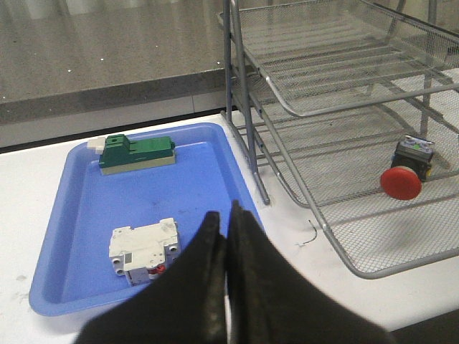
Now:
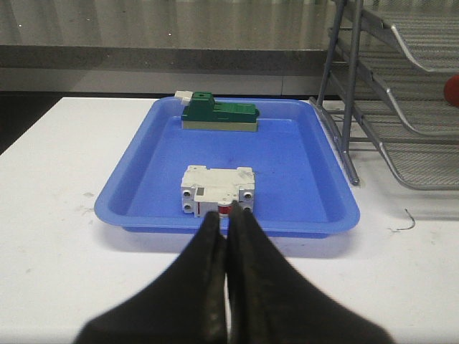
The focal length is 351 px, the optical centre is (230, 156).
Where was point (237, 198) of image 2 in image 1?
[162, 256]
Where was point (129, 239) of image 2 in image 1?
[70, 319]
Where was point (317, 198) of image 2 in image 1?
hidden
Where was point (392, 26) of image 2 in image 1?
[266, 77]
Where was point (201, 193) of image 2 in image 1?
[130, 260]
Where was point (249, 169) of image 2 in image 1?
[171, 219]
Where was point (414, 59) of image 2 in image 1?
[289, 106]
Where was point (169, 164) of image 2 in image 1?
[96, 222]
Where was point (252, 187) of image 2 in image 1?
[175, 240]
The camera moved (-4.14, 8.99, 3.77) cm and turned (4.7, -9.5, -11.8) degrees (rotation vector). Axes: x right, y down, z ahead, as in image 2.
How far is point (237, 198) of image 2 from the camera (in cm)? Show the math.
Match in image 1: (162, 256)
Lens distortion: small
Without the rotation = (162, 256) rotated by (-4.7, 9.5, 11.8) degrees = (198, 275)
Parallax in y = 275 - 198 = 77 px
Pixels from centre = 275 - 156 = 119 px
Depth = (focal length × move down - pixels from centre × move ahead) / parallax = (351 × 8.99 - 119 × 3.77) / 77 = (3155.49 - 448.63) / 77 = 2706.86 / 77 = 35.2 cm
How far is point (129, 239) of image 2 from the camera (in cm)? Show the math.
Match in image 1: (70, 319)
Lens distortion: small
Without the rotation = (70, 319) rotated by (-4.7, 9.5, 11.8) degrees = (100, 313)
Parallax in y = 313 - 239 = 74 px
Pixels from centre = 313 - 156 = 157 px
Depth = (focal length × move down - pixels from centre × move ahead) / parallax = (351 × 8.99 - 157 × 3.77) / 74 = (3155.49 - 591.89) / 74 = 2563.6 / 74 = 34.6 cm
